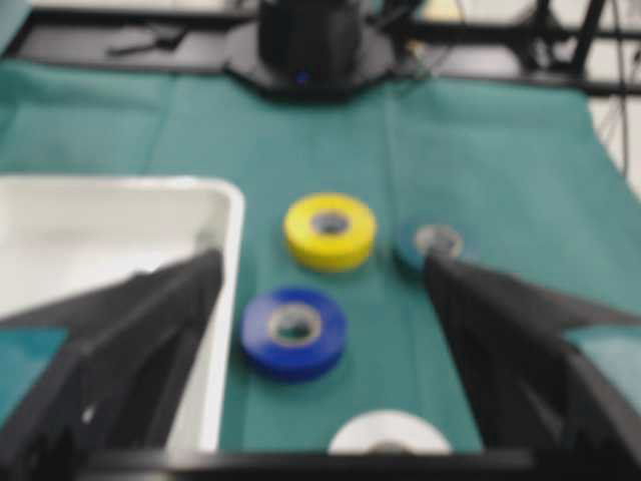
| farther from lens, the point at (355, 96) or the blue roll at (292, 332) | the point at (355, 96) |
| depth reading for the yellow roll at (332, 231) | 52.4 centimeters |
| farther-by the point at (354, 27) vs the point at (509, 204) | 13.9 centimeters |
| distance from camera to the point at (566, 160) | 65.5 centimeters |
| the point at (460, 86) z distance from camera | 77.4 centimeters |
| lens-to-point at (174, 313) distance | 12.4 centimeters |
